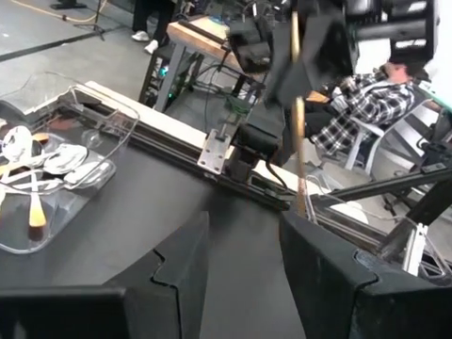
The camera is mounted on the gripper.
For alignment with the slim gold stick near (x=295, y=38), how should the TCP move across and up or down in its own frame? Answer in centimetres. right 5.2 cm and up 7.4 cm
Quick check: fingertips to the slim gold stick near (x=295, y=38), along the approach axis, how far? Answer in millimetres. 174 mm
